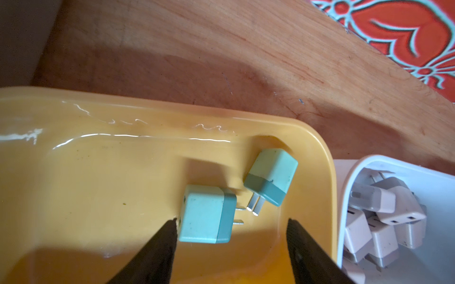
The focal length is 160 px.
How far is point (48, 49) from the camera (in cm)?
12.8
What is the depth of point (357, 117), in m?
0.25
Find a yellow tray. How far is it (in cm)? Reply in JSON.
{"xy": [102, 157], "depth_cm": 13.5}
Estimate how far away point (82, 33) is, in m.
0.14
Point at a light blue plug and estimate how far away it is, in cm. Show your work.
Pixel: (270, 174)
Edge pixels: (252, 212), (284, 150)
Apparent size = sqrt((284 - 252)**2 + (212 - 150)**2) = 70 px
True size ~ 6.4 cm
Distance = focal length * true size / apparent size = 160 * 6.4 / 70 = 14.6 cm
